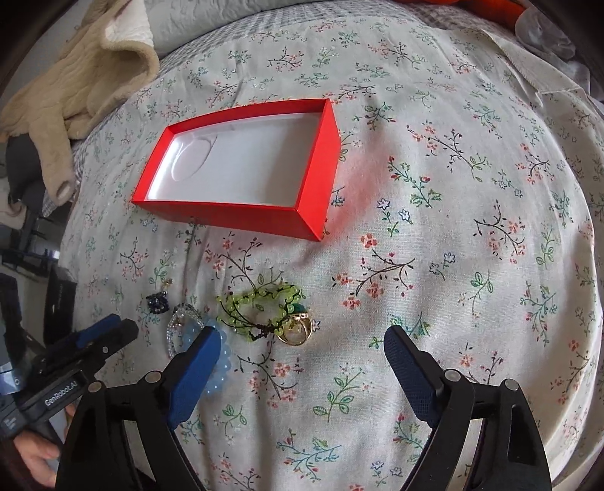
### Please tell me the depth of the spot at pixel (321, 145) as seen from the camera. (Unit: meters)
0.135

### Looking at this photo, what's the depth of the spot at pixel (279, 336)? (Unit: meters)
0.164

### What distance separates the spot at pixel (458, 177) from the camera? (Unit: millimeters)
153

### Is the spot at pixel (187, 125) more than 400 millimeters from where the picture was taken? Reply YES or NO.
NO

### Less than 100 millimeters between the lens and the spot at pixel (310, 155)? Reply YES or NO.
NO

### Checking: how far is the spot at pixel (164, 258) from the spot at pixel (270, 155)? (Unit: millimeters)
158

